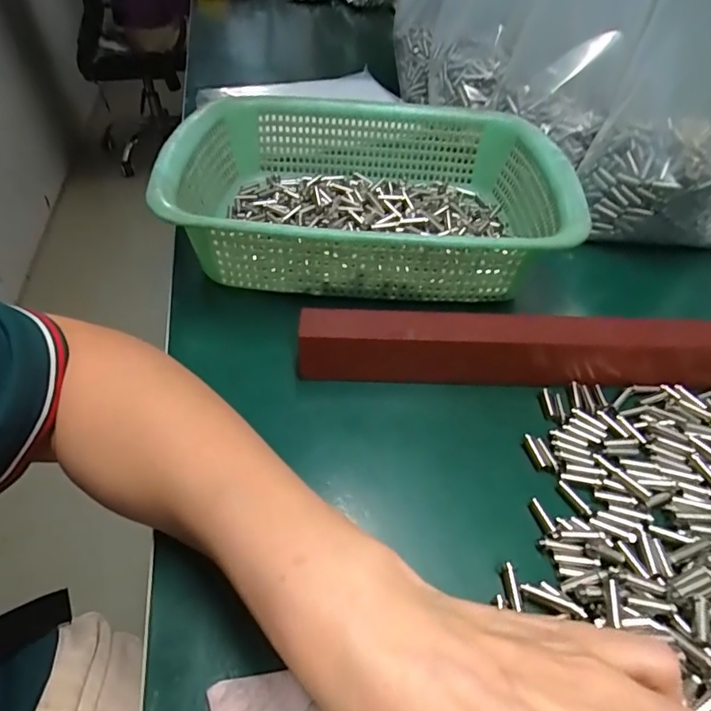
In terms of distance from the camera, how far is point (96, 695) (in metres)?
0.308

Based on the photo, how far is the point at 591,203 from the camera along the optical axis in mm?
414

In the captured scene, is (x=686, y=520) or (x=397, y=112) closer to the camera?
(x=686, y=520)

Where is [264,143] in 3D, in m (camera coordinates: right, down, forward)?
(-0.085, -0.200, 0.450)

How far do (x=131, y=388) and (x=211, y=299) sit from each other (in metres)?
0.195

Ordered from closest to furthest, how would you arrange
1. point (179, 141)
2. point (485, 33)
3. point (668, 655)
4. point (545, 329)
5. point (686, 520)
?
point (668, 655) → point (686, 520) → point (545, 329) → point (179, 141) → point (485, 33)

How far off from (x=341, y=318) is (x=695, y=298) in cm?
34.9

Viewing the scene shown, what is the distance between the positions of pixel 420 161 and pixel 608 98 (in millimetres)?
176

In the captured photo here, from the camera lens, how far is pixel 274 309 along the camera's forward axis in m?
0.361

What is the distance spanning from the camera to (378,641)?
14.4 cm

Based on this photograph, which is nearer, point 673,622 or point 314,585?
point 314,585

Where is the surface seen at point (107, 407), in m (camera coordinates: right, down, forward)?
(-0.113, 0.024, 0.218)

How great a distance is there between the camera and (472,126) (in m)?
0.442

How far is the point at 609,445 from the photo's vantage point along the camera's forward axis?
27.1 centimetres

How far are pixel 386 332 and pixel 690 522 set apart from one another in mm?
179

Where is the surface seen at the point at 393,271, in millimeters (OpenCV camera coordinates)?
(26, -58, 327)

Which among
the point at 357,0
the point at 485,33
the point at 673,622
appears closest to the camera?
the point at 673,622

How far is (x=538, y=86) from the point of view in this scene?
44.9 centimetres

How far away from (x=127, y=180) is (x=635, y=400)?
2.332 metres

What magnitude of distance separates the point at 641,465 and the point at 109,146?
233.9 centimetres

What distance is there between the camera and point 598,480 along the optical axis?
254mm

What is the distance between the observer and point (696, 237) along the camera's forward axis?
408mm

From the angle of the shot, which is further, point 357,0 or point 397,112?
point 357,0
